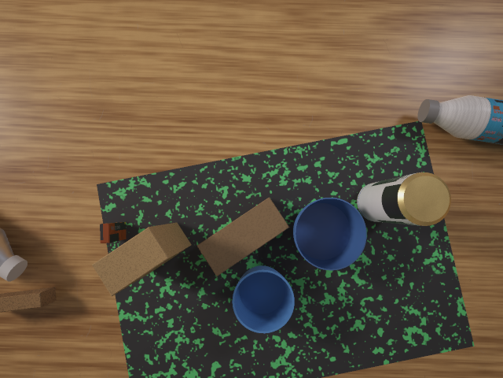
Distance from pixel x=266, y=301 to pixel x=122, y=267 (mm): 200
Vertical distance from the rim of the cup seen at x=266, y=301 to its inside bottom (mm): 51
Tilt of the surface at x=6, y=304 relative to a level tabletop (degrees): 0
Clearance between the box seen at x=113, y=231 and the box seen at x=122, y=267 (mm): 20
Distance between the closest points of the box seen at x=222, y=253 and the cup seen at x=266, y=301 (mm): 17
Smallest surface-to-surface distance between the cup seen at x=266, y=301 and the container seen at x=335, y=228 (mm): 34
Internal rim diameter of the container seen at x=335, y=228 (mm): 86
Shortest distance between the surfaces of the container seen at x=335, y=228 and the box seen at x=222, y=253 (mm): 5
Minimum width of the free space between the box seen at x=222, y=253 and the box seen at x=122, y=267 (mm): 13
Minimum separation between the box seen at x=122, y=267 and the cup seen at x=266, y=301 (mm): 77
